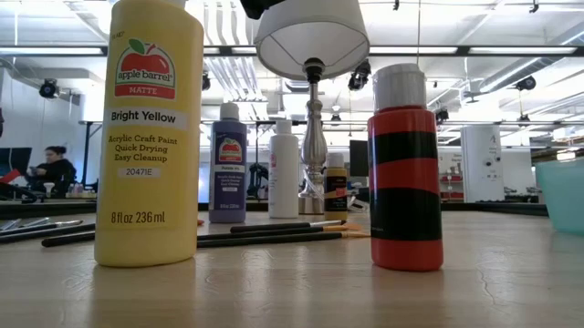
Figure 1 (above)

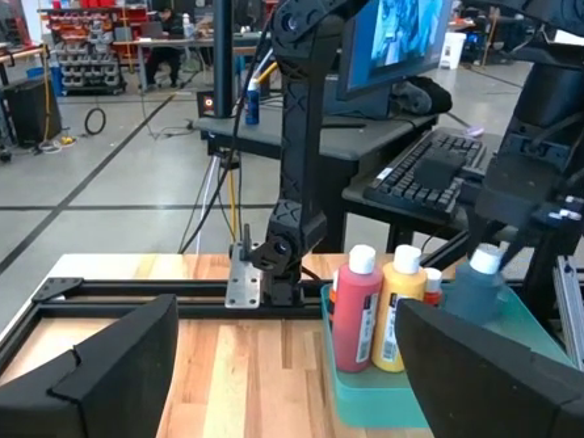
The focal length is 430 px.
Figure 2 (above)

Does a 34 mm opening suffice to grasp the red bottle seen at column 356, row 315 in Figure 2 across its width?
No
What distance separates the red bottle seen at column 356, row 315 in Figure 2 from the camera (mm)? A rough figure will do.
Its depth is about 484 mm.
